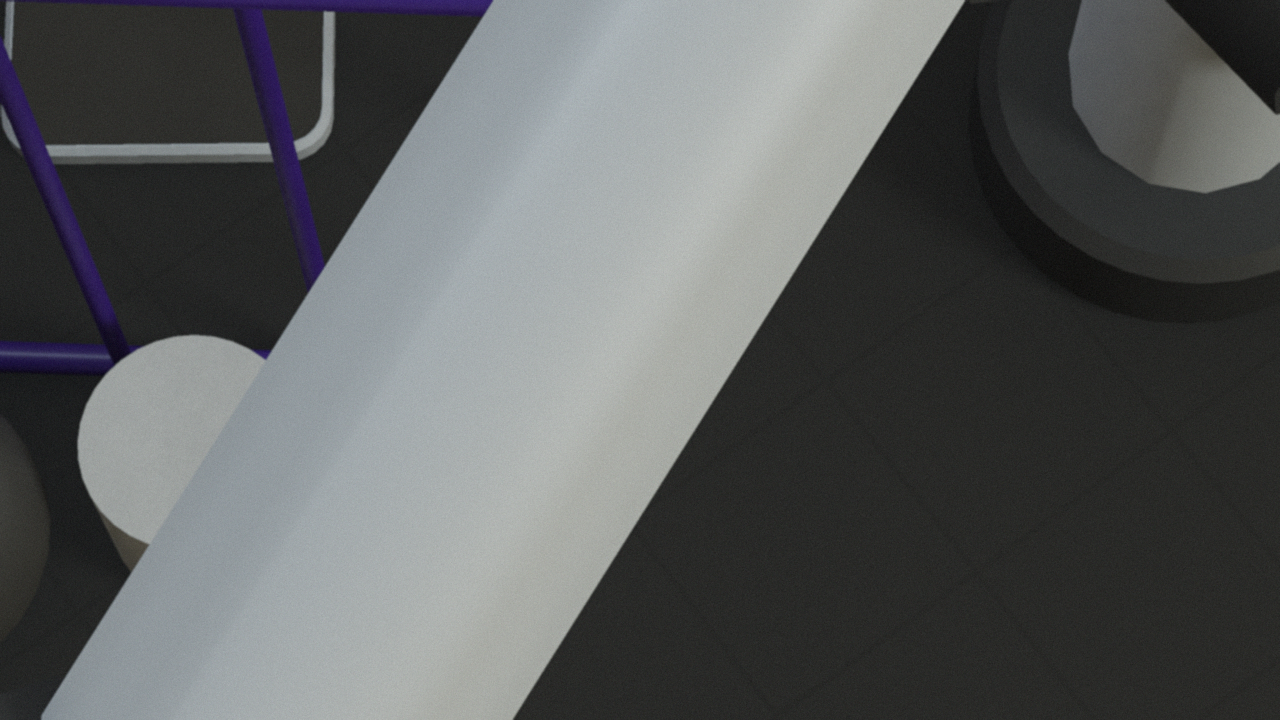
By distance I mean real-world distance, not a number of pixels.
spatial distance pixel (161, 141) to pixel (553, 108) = 38.4 centimetres
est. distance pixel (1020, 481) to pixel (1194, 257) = 6.4 centimetres
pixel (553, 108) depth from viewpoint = 51.2 centimetres
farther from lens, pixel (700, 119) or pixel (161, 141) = pixel (161, 141)
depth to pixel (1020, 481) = 86.5 centimetres
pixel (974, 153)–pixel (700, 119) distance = 37.5 centimetres
